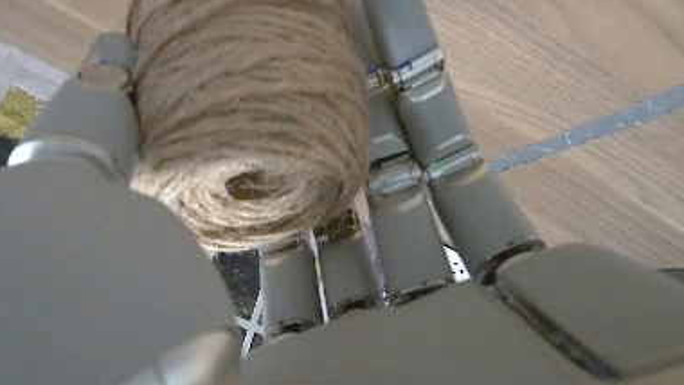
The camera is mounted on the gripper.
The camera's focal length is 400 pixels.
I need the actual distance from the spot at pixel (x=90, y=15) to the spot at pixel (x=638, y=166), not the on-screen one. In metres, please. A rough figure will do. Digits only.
0.49

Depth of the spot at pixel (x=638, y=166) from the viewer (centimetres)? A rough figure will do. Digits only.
34

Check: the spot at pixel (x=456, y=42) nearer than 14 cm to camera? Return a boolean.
False

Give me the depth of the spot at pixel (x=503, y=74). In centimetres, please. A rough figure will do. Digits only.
30

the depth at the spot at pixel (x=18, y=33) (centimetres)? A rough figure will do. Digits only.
46

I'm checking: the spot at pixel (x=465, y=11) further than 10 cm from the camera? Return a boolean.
True

